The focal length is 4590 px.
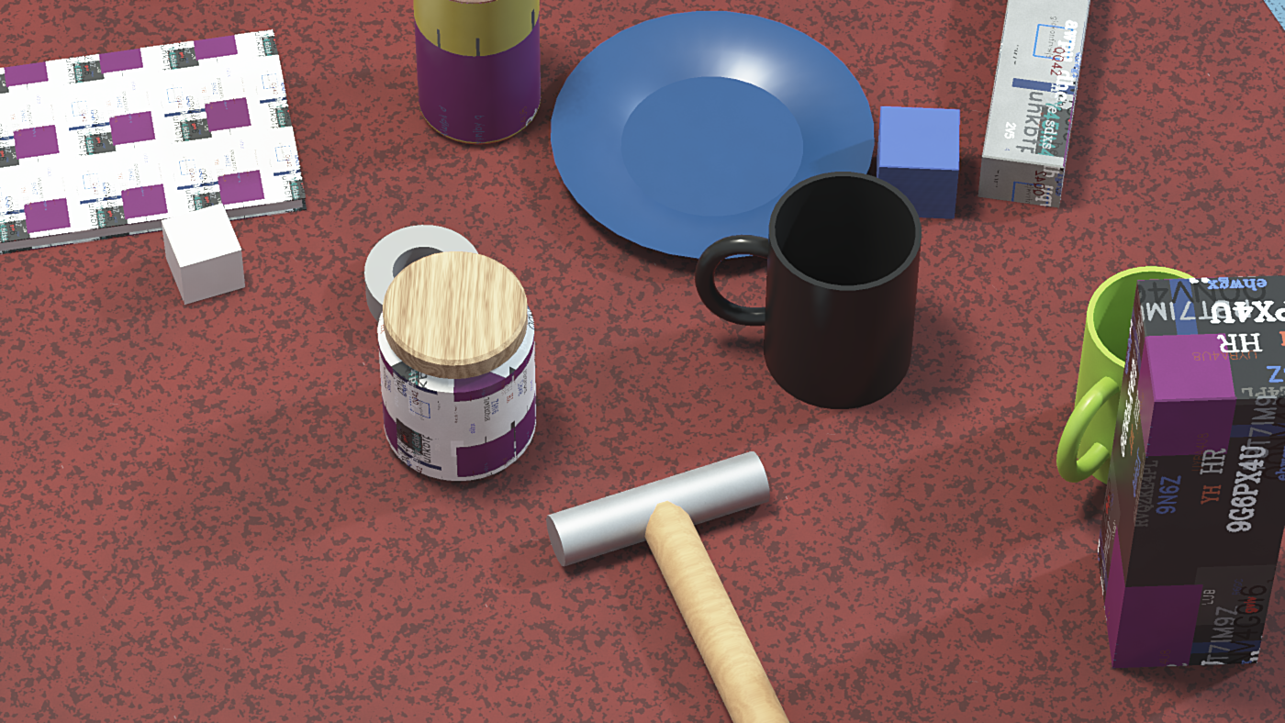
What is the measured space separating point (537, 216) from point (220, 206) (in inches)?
6.65

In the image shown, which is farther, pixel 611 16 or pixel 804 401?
pixel 611 16

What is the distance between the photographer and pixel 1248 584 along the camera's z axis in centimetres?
220.6

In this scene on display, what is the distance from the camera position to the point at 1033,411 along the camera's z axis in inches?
92.73

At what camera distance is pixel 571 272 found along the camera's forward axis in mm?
2409

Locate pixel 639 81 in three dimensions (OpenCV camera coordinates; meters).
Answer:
(-0.002, -0.151, 2.478)

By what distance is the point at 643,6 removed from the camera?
2.521 meters

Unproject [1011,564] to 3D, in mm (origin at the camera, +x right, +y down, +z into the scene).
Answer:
(185, 102, 2297)

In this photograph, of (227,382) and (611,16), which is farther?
(611,16)

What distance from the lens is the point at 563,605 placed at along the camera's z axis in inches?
89.81

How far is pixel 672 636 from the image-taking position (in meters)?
2.270

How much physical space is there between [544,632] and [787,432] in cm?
17.4

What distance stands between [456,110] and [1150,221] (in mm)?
373

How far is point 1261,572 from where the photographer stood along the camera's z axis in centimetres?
219.9

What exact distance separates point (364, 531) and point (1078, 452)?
36.4cm

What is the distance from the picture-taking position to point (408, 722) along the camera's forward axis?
2239 mm

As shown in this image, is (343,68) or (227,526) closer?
(227,526)
